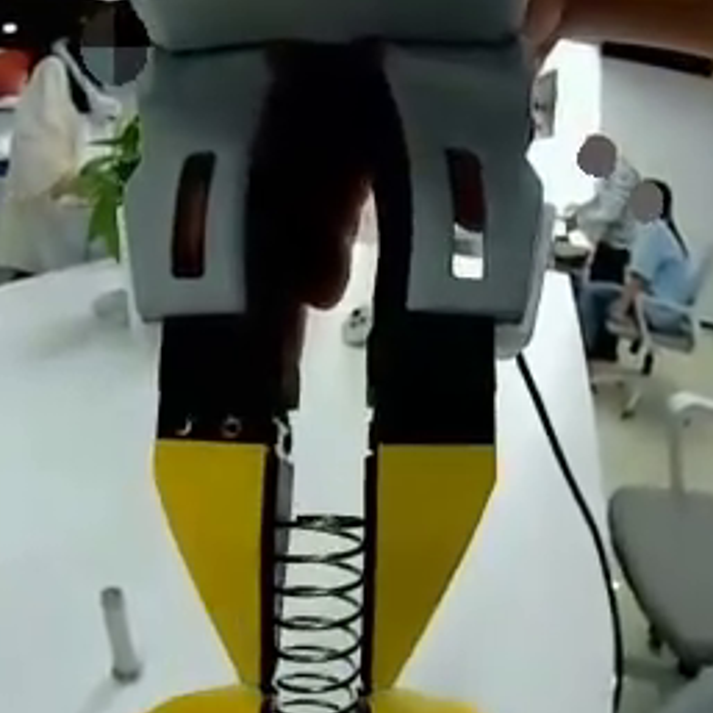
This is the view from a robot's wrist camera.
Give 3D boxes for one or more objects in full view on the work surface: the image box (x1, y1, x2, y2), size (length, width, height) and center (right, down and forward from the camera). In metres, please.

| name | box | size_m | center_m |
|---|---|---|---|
| silver metal bolt | [100, 585, 141, 685] | [0.015, 0.007, 0.054] | [-0.115, 0.139, 0.247] |

